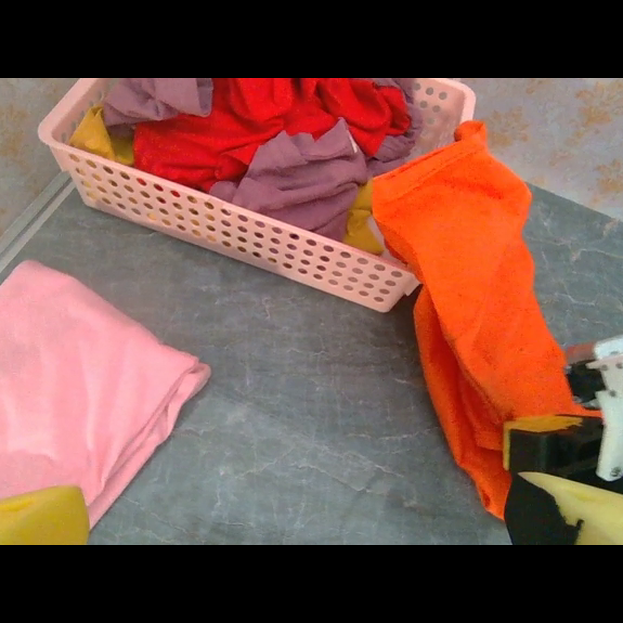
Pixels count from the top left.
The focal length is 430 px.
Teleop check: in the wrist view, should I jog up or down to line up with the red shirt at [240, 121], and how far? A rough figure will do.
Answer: 8 cm up
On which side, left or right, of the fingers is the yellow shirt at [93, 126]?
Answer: left
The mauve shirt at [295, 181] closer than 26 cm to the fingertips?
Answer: no
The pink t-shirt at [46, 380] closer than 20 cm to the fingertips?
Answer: no
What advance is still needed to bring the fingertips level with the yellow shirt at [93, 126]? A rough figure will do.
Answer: 33 cm
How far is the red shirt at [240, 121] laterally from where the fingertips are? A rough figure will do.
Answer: 5 cm left
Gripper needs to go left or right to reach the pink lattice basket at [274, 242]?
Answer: left
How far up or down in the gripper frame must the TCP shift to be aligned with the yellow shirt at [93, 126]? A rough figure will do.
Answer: 8 cm up
